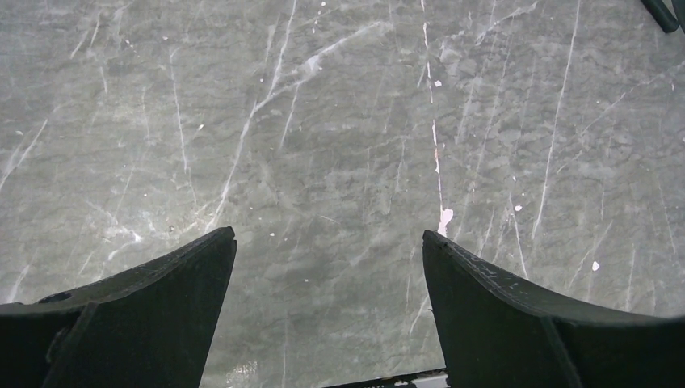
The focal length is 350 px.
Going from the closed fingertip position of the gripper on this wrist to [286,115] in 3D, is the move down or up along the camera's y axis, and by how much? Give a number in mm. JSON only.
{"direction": "up", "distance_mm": 83}

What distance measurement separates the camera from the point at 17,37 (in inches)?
9.55

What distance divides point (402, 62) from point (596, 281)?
0.957 ft

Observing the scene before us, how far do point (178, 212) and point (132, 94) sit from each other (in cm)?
9.5

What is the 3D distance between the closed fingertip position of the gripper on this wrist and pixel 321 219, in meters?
0.133

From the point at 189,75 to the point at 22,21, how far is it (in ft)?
0.374

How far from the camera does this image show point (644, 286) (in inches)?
14.33

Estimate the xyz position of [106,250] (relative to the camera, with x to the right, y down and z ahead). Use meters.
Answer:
(-0.162, 0.038, 0.238)

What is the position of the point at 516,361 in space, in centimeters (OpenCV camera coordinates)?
(3.5, 3.3, 7.0)

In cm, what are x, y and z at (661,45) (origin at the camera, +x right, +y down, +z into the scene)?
(39.7, -18.7, 43.0)

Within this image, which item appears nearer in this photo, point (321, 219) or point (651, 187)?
point (321, 219)

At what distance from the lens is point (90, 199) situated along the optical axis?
24.0 cm

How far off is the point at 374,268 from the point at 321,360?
8.1 centimetres

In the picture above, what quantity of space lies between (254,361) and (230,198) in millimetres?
121

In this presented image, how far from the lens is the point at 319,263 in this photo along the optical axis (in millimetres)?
276

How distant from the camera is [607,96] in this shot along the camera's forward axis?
0.391 metres

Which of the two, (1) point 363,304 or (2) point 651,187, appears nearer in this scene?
(1) point 363,304

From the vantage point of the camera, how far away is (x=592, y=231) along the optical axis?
356 mm

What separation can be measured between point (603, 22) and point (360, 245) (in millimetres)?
401

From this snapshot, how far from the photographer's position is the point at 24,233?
227 millimetres

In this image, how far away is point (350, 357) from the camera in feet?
0.892

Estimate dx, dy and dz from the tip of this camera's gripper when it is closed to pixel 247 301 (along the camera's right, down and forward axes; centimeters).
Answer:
(-6.4, 6.1, 10.8)

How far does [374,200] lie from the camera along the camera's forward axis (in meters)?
0.296

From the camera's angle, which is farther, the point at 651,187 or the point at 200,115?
the point at 651,187

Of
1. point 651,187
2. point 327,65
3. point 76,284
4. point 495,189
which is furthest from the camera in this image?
point 651,187

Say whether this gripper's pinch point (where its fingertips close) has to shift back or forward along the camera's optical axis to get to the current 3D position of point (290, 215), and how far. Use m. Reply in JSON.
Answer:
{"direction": "forward", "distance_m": 0.126}

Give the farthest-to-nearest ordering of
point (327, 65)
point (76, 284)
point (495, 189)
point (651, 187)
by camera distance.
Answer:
point (651, 187)
point (495, 189)
point (327, 65)
point (76, 284)
